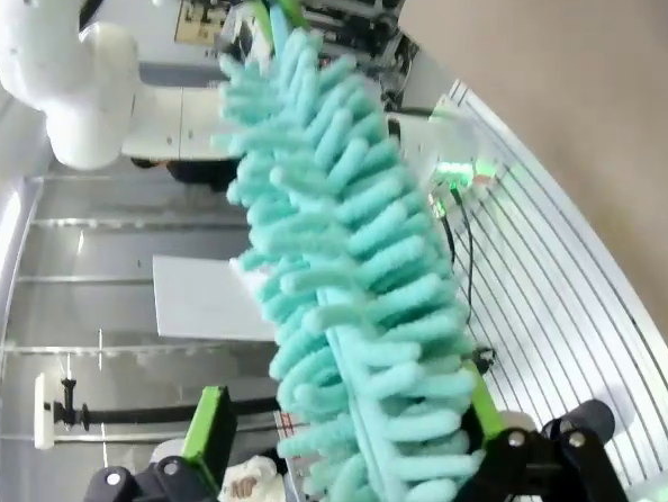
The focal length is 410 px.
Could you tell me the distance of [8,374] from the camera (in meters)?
2.06

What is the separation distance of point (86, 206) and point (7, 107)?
1168mm

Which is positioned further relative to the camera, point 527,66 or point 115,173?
point 115,173

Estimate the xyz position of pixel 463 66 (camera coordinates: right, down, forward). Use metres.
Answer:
(0.206, -0.292, 0.574)

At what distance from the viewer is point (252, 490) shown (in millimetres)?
1557

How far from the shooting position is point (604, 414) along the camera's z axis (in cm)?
45.9

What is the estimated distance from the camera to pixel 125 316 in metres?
2.80

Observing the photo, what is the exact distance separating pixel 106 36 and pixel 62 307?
113.39 inches

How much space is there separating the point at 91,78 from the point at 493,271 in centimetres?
70.8

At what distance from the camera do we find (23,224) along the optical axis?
2.61 metres

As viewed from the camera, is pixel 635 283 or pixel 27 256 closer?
pixel 635 283

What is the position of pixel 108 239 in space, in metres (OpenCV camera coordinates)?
(-1.921, -0.108, 3.076)

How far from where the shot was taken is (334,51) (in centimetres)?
201.1

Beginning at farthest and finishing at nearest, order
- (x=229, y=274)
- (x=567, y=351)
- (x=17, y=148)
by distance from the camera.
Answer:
(x=17, y=148)
(x=229, y=274)
(x=567, y=351)

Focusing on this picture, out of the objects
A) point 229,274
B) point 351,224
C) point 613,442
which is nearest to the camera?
point 351,224

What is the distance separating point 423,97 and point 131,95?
1755 mm

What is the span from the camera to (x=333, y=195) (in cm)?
14.9

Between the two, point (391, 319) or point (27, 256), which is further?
point (27, 256)

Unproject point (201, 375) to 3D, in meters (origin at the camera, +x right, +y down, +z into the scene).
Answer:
(-0.964, 0.905, 2.746)

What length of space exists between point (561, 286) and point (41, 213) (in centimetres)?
365.8

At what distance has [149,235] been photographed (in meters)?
3.29

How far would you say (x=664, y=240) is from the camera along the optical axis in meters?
0.31

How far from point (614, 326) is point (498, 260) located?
260 mm
